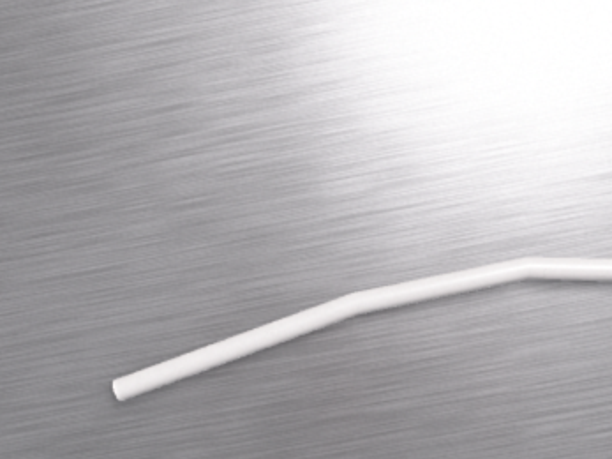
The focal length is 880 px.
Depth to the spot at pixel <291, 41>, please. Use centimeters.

23.2 centimeters

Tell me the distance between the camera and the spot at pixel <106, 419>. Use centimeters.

22.9 centimeters

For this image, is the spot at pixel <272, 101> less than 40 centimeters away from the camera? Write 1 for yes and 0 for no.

1

